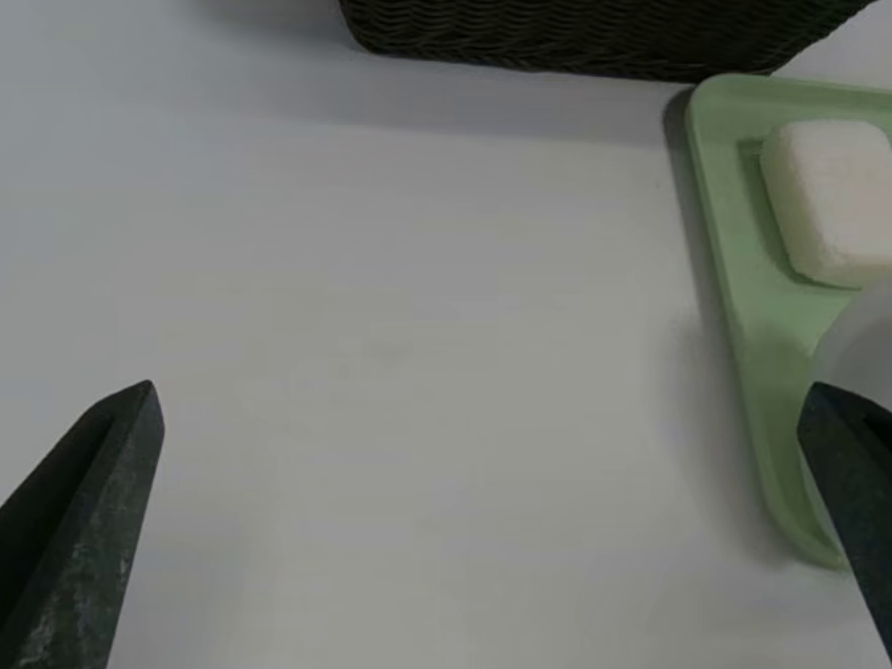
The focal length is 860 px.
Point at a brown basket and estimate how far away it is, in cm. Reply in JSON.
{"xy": [628, 16], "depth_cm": 39.7}
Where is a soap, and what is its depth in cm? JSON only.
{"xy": [852, 228], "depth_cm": 37.8}
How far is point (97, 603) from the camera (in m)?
0.096
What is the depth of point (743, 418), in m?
0.365
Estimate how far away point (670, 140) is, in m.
0.426
